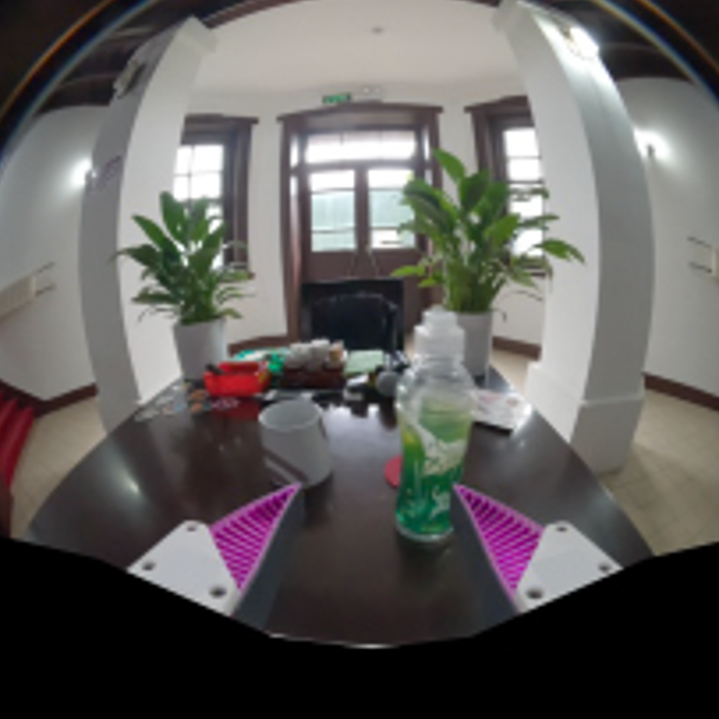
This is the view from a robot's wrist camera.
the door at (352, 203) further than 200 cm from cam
Yes.
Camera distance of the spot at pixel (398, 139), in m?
2.852 m.
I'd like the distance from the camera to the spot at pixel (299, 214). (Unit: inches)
124.1 in.
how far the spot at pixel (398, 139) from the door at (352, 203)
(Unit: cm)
96.8 cm.
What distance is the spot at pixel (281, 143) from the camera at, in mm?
2647 mm.
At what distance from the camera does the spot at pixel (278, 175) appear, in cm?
280.1 cm.
